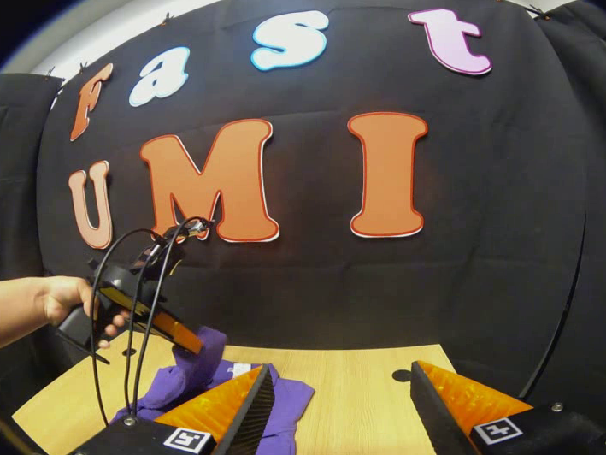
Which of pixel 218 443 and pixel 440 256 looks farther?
pixel 440 256

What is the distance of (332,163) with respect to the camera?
56.4 cm

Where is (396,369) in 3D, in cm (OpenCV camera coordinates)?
(23.0, 40.2, 57.6)

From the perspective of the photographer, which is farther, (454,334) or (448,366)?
(454,334)

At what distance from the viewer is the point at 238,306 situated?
0.701 meters

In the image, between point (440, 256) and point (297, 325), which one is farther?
point (297, 325)

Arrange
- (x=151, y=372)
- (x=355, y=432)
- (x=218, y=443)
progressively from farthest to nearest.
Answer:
(x=151, y=372) > (x=355, y=432) > (x=218, y=443)

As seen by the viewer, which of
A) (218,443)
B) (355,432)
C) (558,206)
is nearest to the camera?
(218,443)

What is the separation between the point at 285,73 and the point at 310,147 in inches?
8.66

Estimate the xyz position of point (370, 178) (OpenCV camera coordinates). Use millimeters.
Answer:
(140, -120, 560)

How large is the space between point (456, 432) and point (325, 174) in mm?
553

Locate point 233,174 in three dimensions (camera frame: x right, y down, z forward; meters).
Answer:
(-0.154, -0.136, 0.587)

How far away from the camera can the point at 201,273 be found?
0.679m

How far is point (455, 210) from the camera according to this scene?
0.552 metres

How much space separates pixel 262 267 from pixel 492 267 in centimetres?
57.8

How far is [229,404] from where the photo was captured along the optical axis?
0.304 ft

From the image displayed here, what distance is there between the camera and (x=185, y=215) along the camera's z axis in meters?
0.626

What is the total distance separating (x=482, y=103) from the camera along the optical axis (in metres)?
0.476

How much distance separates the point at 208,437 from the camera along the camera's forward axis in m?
0.062

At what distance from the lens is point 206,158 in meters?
0.592

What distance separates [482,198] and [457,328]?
0.412 metres

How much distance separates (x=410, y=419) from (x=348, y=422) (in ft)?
0.416

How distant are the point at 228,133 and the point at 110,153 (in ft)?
1.360
